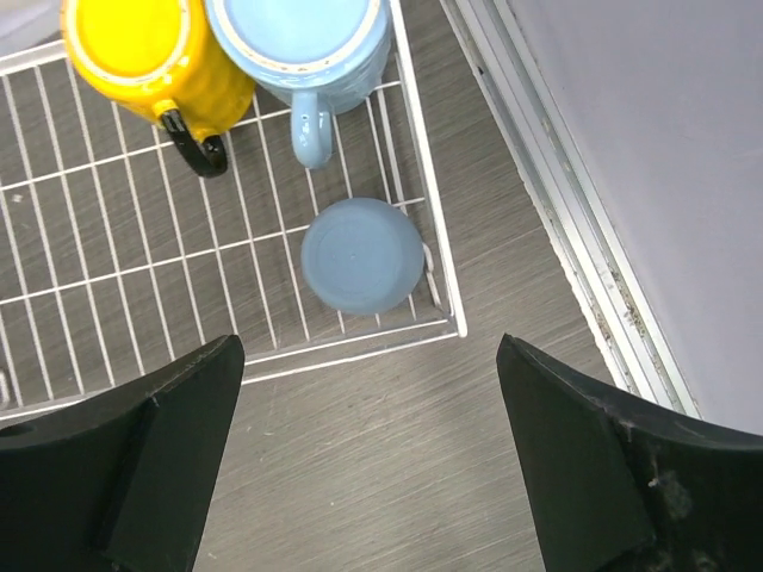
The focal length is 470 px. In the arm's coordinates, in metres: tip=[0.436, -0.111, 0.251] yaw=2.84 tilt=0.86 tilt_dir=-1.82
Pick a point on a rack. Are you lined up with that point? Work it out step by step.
Rack: pixel (119, 244)
Spot straight below the gripper: (389, 309)
Gap right in the picture ≈ -0.229 m
Gap up in the picture ≈ 0.054 m
Picture right, in the arm's axes = (cos(yaw), sin(yaw)) = (cos(2.84), sin(2.84)) = (-0.955, 0.297)
Picture up, in the arm's axes = (-sin(yaw), cos(yaw)) = (-0.297, -0.955)
Move = gap right · picture right + gap up · picture up = -0.229 · (-0.955, 0.297) + 0.054 · (-0.297, -0.955) = (0.203, -0.120) m
New position = tip + move = (0.436, -0.111) + (0.203, -0.120) = (0.639, -0.231) m
Length of the move = √(0.203² + (-0.120)²) = 0.236 m
Lined up (within 0.02 m)? 0.236 ≥ 0.02, so no
